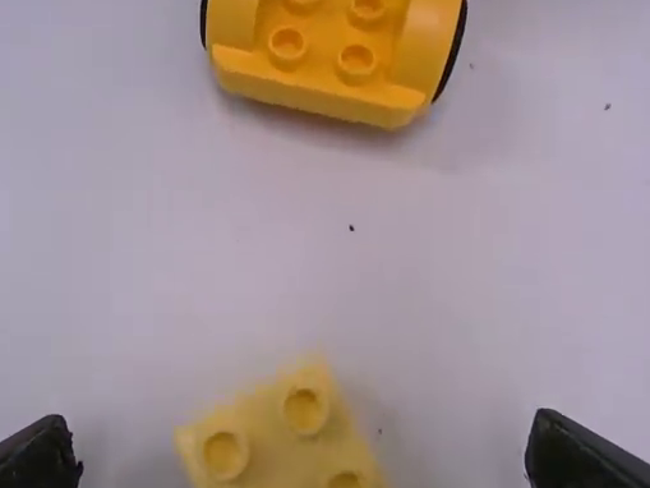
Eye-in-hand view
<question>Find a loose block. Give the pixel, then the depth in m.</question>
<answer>(294, 469), 0.091 meters</answer>
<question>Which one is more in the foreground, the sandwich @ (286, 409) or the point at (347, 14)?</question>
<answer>Can't see any sandwich</answer>
